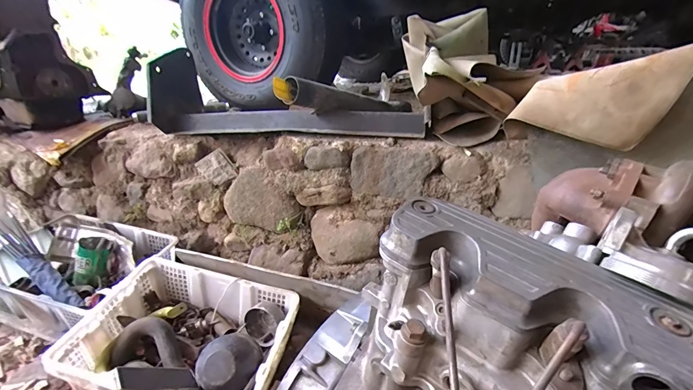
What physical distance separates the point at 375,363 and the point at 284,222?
0.72 m

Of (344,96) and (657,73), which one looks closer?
(657,73)

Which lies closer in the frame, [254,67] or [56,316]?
[56,316]

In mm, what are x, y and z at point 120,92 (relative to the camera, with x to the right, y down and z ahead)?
(-937, -424, 1418)

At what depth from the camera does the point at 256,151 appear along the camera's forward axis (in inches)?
46.75

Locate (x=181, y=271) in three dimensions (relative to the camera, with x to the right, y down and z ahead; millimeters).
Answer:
(-481, 223, 995)

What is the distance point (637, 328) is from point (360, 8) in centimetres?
183.1

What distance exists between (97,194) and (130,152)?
0.22m

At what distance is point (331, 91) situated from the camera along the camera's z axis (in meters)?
1.01

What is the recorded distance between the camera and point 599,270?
1.056 feet

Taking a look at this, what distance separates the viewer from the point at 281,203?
1.07m

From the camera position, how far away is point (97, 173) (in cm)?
131.4

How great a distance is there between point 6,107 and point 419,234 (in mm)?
1859

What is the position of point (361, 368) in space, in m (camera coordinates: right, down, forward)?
(0.018, 0.216, 0.425)

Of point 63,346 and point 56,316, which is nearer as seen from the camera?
point 63,346

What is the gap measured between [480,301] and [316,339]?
0.981 ft

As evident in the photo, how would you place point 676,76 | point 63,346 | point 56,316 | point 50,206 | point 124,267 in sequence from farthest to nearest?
1. point 50,206
2. point 124,267
3. point 56,316
4. point 63,346
5. point 676,76

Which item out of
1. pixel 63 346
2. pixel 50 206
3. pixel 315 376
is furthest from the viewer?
pixel 50 206

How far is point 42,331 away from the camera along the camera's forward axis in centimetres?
100.8

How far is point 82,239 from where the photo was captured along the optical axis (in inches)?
45.80

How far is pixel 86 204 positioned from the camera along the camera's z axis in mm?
1325

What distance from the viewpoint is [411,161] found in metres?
0.93

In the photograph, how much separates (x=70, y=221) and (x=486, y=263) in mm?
1458
